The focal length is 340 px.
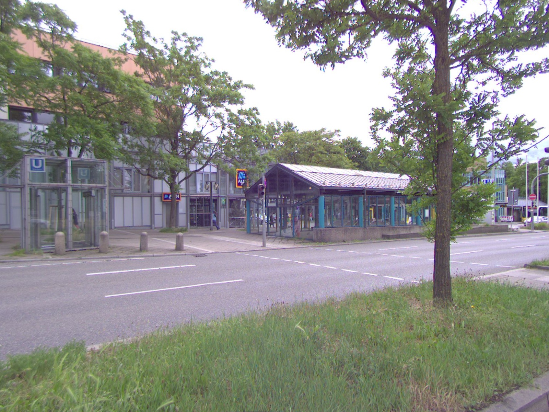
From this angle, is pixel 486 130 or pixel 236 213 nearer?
pixel 486 130

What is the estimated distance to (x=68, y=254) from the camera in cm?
1163

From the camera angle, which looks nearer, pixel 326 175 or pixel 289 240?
pixel 289 240

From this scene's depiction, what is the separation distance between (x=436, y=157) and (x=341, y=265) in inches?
220

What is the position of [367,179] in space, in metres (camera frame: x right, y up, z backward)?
(6.35, 1.72, -23.51)

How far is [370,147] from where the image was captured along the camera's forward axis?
4767mm

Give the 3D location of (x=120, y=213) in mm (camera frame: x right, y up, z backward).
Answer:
(-12715, -618, -27325)

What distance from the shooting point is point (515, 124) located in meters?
4.22

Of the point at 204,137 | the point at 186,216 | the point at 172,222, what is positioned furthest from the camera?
the point at 186,216

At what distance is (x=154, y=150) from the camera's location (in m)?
24.8

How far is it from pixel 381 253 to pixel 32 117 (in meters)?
27.8

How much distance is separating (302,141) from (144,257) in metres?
21.8

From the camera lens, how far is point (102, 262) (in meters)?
10.1

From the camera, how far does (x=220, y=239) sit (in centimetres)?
1824

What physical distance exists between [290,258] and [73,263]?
267 inches

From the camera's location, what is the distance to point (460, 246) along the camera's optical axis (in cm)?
1566

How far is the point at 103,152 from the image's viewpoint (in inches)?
633

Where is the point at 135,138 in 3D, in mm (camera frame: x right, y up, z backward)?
(-11827, 5497, -28052)

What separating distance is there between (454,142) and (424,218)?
1.03 meters

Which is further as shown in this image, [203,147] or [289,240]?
[203,147]

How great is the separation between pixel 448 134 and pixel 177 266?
7.48 metres

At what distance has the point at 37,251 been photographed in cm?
1157

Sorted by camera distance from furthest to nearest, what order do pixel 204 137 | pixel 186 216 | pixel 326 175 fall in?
pixel 186 216 > pixel 204 137 > pixel 326 175
